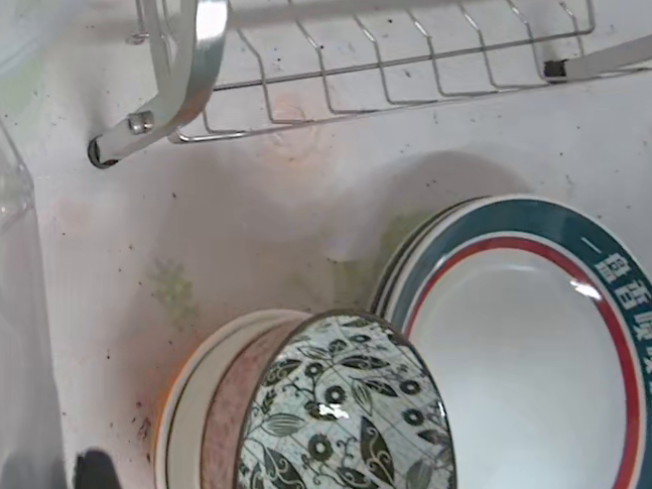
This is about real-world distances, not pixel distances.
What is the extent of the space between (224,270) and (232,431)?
12.8 centimetres

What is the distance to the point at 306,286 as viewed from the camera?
40.3 cm

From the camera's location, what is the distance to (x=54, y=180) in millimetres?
321

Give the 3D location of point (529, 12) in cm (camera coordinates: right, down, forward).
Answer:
(12.3, -14.3, 50.3)

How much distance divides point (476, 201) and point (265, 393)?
0.162 m

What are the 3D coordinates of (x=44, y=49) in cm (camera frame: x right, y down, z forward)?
(-13.7, -9.0, 31.8)

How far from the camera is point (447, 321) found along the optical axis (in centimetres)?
44.8

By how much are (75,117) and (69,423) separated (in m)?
0.141

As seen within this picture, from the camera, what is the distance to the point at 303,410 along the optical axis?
34.0 centimetres

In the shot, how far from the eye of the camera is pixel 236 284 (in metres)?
0.378

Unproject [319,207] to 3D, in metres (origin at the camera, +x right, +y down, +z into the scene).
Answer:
(-0.006, -0.020, 0.409)

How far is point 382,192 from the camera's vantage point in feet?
1.419

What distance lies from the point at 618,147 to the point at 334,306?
23.5cm

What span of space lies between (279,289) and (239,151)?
2.85 inches

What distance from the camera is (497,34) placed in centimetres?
48.7

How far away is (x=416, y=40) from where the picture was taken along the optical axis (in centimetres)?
45.1

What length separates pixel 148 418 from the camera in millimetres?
349

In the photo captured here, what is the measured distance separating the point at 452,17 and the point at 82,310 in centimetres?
28.9
